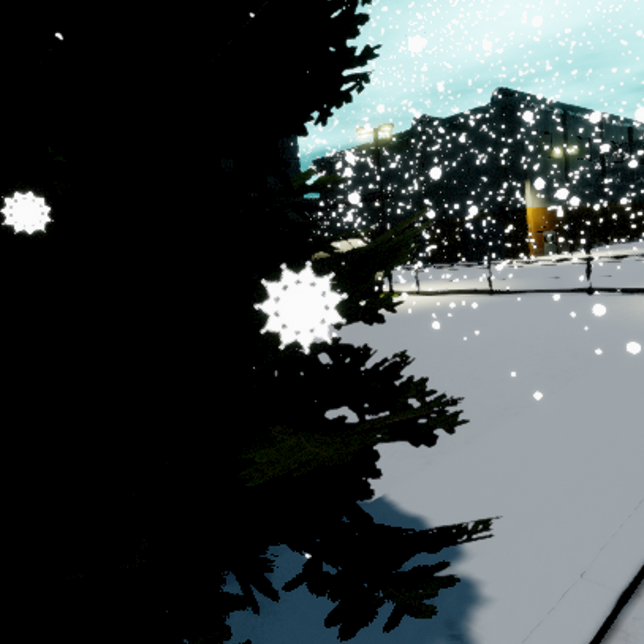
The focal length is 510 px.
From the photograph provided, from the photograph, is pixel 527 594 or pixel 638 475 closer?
pixel 527 594

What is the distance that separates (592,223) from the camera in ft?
193

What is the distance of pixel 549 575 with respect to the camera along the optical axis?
4630 mm

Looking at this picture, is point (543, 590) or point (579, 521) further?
point (579, 521)

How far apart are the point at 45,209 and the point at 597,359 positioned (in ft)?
40.9

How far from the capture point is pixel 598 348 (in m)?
11.7

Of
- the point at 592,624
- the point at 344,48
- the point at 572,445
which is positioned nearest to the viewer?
the point at 344,48

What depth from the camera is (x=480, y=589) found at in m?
4.58

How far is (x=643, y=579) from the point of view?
4.61m

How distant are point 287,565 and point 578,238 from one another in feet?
199

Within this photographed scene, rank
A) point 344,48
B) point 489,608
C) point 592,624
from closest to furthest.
point 344,48 → point 592,624 → point 489,608

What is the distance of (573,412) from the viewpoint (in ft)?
27.5

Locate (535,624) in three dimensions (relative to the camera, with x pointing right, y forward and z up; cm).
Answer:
(173, 409, -241)

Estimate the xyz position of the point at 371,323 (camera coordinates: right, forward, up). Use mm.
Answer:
(503, 5006, -2)

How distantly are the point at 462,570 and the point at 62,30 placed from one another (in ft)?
20.0

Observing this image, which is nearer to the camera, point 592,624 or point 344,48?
point 344,48

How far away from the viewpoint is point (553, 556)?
488 centimetres

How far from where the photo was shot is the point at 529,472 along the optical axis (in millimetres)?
6570

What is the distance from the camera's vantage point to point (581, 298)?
21.4 m

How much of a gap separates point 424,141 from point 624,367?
167ft

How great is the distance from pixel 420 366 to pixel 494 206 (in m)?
43.0

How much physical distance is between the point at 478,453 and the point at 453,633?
3480mm

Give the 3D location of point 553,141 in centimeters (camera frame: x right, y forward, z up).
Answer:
(2484, 5207, 1939)
